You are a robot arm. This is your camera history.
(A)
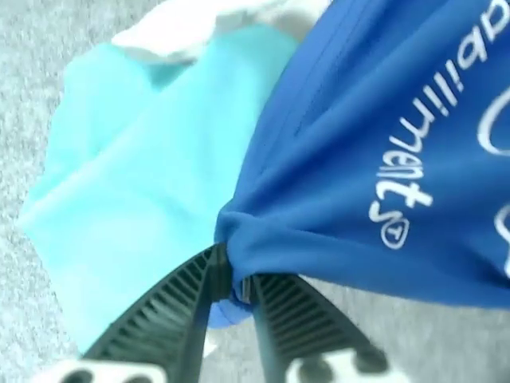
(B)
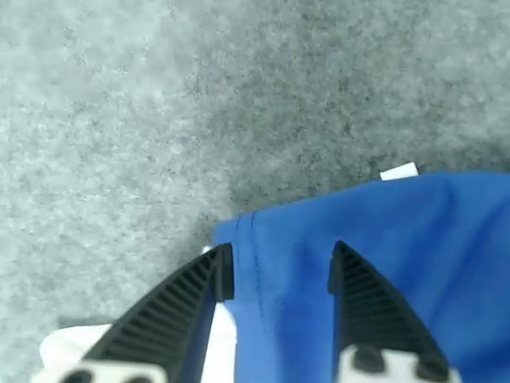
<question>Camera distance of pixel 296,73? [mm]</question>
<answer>158 mm</answer>
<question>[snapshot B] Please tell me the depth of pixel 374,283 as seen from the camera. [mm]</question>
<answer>104 mm</answer>
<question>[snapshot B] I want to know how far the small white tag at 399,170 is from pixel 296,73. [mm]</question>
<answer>61 mm</answer>
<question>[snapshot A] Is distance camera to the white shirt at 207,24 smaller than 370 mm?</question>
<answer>yes</answer>
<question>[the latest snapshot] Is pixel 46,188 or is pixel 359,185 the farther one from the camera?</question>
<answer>pixel 46,188</answer>
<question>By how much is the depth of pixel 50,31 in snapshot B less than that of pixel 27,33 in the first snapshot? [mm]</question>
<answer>76 mm</answer>
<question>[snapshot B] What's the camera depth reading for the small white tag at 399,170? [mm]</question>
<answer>154 mm</answer>
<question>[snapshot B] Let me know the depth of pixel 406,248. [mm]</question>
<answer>142 mm</answer>
